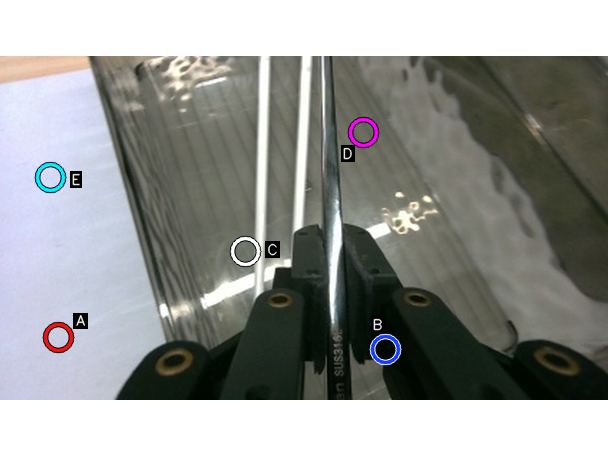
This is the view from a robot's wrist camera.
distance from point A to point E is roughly 91 millimeters
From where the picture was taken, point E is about 178 millimeters away.
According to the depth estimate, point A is 149 millimeters from the camera.
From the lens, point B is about 77 millimeters away.
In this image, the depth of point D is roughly 206 millimeters.
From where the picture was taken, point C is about 170 millimeters away.
